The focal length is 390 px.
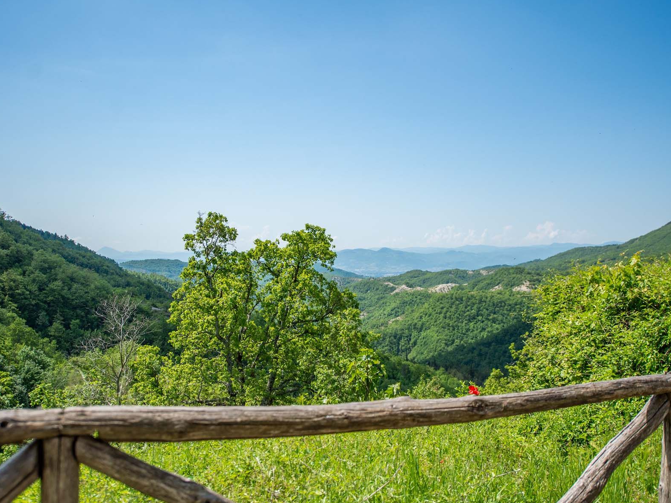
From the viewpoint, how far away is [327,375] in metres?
14.2

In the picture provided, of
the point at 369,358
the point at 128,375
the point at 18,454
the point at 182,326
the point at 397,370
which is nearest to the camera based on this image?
the point at 18,454

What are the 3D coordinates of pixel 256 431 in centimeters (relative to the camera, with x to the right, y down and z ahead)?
(-34, 79, 171)

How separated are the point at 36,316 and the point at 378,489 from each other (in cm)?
7632

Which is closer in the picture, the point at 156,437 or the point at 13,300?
the point at 156,437

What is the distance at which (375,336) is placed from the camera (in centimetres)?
1774

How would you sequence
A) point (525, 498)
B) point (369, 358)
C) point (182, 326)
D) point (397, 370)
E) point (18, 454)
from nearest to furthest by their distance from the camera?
point (18, 454) → point (525, 498) → point (369, 358) → point (182, 326) → point (397, 370)

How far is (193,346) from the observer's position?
16.1 metres

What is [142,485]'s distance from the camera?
5.42 ft

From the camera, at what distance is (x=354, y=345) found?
16.1 m

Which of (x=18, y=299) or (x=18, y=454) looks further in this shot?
(x=18, y=299)

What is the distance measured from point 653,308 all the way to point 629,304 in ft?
1.47

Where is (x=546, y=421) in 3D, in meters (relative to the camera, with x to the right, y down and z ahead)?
(4.06, 3.29, 7.33)

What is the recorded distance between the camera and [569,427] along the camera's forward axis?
255 inches

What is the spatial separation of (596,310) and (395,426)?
335 inches

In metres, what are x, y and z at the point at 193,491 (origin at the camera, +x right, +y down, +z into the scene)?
(-0.61, 1.03, 1.68)

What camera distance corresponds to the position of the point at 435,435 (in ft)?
16.3

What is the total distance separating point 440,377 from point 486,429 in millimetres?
60168

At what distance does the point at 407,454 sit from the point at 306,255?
13788 mm

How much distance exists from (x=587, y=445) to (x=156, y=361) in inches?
632

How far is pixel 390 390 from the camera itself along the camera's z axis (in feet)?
20.8

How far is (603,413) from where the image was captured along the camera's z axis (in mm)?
5782
